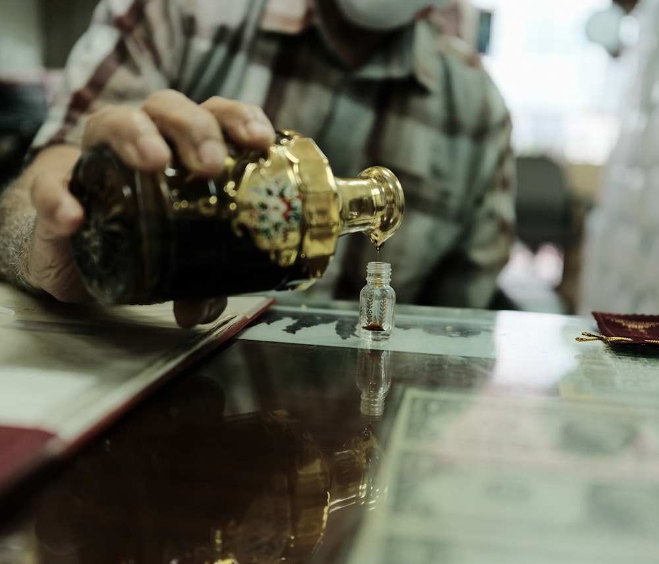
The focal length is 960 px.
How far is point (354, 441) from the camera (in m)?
0.286
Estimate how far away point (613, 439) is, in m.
0.293
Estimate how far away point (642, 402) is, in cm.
32.2
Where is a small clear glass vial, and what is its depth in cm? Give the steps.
Pixel: (377, 303)
Edges: (374, 340), (379, 262)
Apparent size = √((379 − 374)² + (340 − 262)²) = 78 px
True size ≈ 3.3 cm
Distance = focal length × true size ÷ apparent size = 960 × 3.3 ÷ 78 = 40.6 cm
